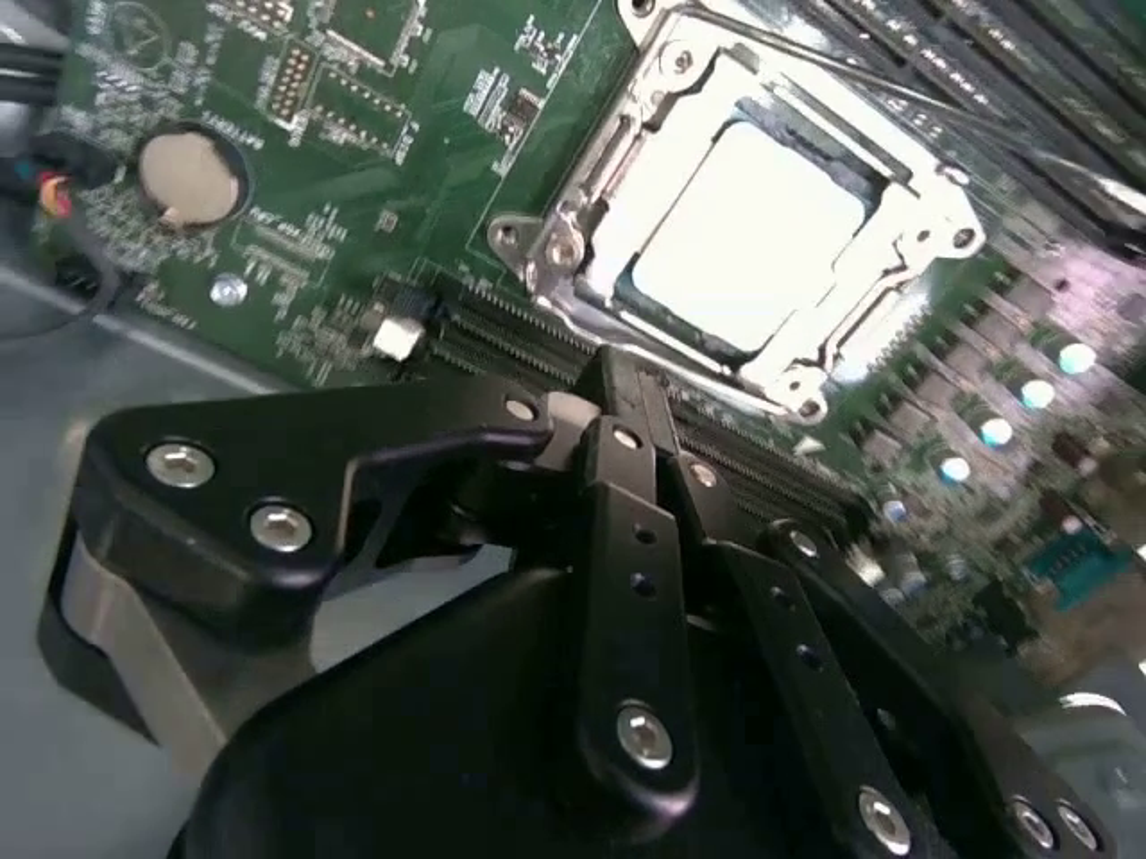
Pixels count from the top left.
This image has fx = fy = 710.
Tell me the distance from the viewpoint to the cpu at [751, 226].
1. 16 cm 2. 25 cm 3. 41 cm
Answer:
1
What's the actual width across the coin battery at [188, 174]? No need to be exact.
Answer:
2 cm
